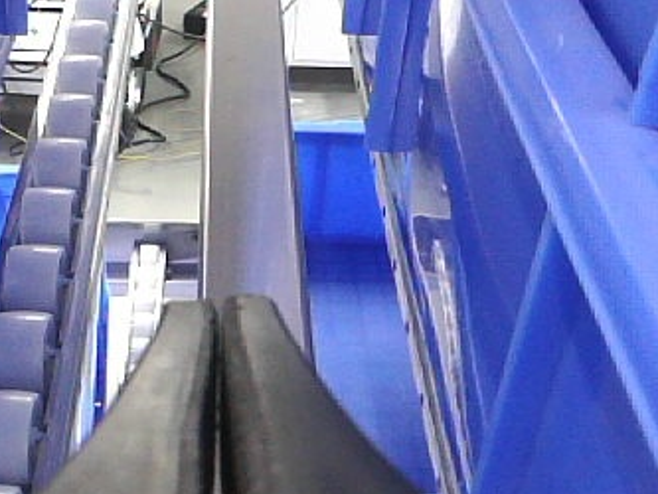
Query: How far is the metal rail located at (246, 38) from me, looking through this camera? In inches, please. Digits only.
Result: 19.3
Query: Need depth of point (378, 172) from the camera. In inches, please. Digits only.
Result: 18.9
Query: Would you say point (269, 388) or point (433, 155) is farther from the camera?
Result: point (433, 155)
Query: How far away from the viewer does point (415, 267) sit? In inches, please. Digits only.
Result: 15.9
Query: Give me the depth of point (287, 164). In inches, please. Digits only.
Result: 16.1
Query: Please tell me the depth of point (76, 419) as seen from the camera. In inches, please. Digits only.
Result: 14.0
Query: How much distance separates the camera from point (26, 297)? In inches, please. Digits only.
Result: 14.3
